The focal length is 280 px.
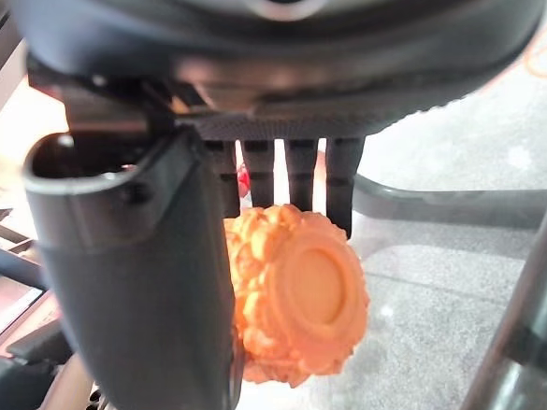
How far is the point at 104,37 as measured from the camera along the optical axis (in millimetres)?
43

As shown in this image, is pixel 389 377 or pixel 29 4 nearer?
pixel 29 4

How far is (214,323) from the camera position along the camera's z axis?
0.206 feet

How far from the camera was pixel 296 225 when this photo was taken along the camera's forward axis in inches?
4.78

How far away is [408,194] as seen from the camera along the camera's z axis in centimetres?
62.9

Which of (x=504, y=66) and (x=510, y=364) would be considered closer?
(x=504, y=66)

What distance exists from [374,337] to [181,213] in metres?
0.59

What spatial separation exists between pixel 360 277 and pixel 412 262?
19.64 inches

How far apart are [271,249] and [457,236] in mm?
528

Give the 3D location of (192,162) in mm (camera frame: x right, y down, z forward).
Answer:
(-15, -8, 52)

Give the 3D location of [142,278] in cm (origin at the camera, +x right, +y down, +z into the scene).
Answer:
(-2.3, 1.3, 4.9)

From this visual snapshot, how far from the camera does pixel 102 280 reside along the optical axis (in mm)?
48

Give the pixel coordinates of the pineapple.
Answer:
(301, 303)

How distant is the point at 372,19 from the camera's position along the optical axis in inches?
1.70

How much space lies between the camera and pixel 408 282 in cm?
54.4

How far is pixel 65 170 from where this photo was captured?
0.05m

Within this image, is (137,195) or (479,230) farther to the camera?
(479,230)

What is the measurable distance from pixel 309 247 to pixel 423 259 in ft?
1.69
